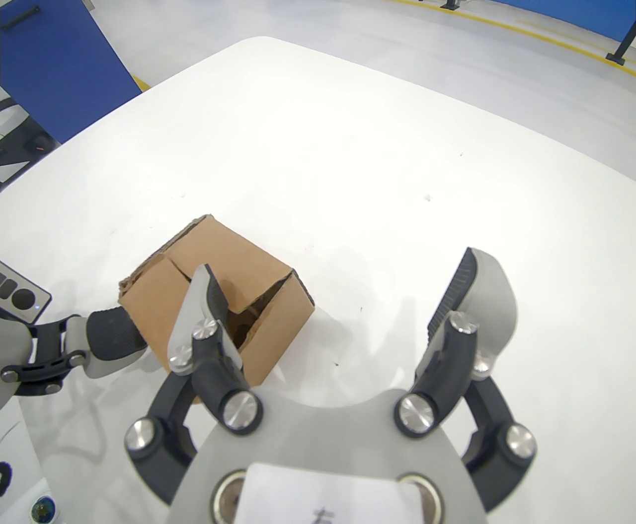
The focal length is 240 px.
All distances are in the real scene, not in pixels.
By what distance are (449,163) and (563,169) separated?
0.126 meters

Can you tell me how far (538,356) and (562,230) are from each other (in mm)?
130

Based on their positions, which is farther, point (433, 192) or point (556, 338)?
point (433, 192)

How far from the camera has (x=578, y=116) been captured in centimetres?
128.1

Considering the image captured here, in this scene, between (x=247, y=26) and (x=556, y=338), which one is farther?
(x=247, y=26)

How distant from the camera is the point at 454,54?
167.6cm

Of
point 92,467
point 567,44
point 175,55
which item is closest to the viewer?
point 92,467

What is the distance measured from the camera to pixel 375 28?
1.988 m

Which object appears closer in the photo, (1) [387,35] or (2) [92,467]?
(2) [92,467]

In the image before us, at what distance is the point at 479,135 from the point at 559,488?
341mm

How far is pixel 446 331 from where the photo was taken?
0.239ft

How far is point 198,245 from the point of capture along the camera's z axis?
0.472 ft

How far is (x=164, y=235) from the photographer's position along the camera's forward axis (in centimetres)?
25.3

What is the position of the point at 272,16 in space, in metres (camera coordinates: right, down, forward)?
(-0.549, -2.399, 2.323)

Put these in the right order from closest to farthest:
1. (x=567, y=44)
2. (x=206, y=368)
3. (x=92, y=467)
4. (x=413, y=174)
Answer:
(x=206, y=368) < (x=92, y=467) < (x=413, y=174) < (x=567, y=44)

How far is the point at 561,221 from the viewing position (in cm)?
22.7

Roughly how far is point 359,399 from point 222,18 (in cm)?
363.3

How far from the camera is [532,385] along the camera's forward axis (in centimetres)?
16.5

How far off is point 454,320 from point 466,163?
10.36 inches

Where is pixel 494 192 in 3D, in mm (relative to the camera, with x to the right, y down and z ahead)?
(179, -60, 250)

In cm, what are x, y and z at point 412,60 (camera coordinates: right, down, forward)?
(62.7, -136.6, 167.8)

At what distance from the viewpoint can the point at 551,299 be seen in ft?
0.633

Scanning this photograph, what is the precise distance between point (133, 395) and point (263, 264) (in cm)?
16.5
